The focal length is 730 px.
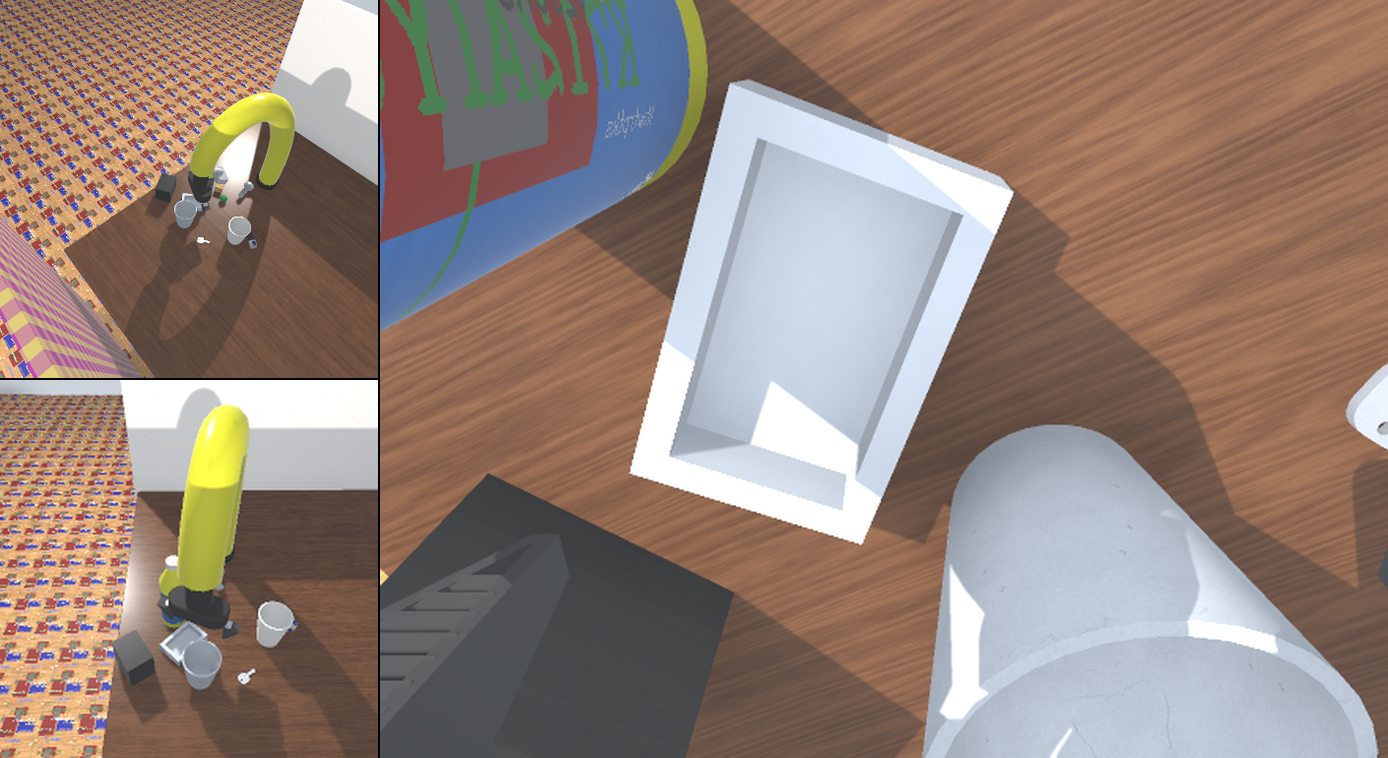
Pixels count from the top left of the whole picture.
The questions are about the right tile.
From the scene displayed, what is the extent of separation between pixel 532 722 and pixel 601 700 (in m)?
0.016

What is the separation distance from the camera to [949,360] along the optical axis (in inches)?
7.19

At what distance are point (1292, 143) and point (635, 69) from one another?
0.137 meters

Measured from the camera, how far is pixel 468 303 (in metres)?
0.178

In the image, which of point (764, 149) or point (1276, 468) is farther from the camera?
point (1276, 468)

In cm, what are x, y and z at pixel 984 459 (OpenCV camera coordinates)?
(2.6, 2.1, 18.7)

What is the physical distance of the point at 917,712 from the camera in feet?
0.763

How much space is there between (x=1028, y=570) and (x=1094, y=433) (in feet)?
0.218

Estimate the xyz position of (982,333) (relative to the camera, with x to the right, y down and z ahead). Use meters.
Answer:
(0.024, -0.011, 0.179)

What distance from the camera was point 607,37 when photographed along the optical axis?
0.331 ft

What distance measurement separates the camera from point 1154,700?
0.557 feet

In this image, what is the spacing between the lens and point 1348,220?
167 millimetres

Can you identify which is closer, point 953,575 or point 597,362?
point 953,575

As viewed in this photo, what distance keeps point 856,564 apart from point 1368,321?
5.76 inches

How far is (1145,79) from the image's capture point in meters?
0.155

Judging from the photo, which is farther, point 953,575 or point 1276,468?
point 1276,468

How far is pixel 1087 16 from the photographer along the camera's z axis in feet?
0.494
